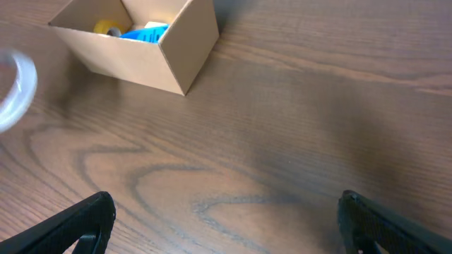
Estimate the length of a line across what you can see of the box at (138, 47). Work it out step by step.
Actual size ≈ 21.5 cm
Opposite edges: (69, 47), (212, 47)
Size in pixels = 212 - 69 = 143 px
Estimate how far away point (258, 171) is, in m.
0.269
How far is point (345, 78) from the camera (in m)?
0.314
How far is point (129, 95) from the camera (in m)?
0.359
